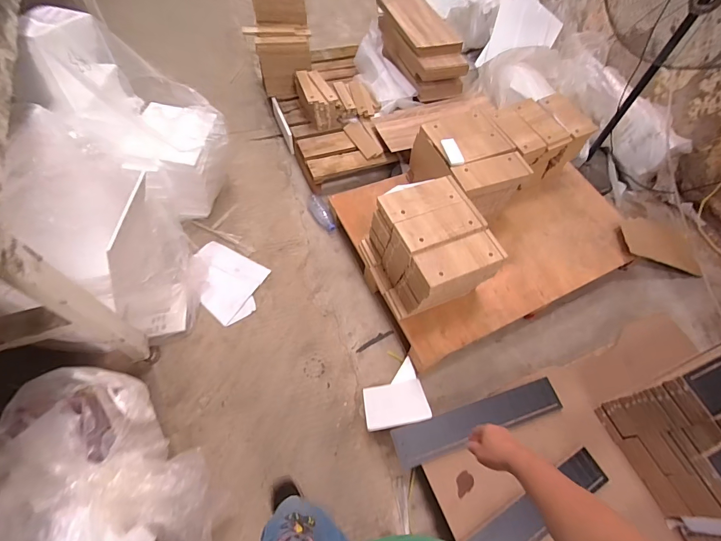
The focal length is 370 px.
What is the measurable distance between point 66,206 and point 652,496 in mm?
1858

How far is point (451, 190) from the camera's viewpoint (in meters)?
1.267

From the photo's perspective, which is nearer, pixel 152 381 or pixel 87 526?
pixel 87 526

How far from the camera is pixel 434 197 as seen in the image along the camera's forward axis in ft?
4.085

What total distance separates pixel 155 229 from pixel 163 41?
4.852 ft

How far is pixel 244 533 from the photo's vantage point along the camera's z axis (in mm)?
1064

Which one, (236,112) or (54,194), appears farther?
(236,112)

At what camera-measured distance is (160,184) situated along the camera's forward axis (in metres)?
1.434

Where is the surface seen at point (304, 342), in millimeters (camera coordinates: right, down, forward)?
(-203, 271, 1379)

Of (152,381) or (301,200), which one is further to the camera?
(301,200)

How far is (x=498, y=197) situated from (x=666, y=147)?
0.980 m

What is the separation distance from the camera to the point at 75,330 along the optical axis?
38.83 inches

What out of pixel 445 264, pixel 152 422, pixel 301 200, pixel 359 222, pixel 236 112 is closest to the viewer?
pixel 152 422

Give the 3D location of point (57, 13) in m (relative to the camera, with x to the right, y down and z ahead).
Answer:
(-0.966, -0.821, 1.282)

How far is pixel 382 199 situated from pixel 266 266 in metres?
0.581

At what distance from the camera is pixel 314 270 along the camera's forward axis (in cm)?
153.1

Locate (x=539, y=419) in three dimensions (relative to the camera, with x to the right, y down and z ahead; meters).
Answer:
(0.586, 0.486, 1.148)

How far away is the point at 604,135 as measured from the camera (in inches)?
68.35

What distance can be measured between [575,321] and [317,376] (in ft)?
3.432

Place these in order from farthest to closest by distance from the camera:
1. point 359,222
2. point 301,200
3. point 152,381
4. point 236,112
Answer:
point 236,112 → point 301,200 → point 359,222 → point 152,381

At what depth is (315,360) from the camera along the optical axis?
4.410ft

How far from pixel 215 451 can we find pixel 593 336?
57.32 inches

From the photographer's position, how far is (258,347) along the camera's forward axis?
1368mm
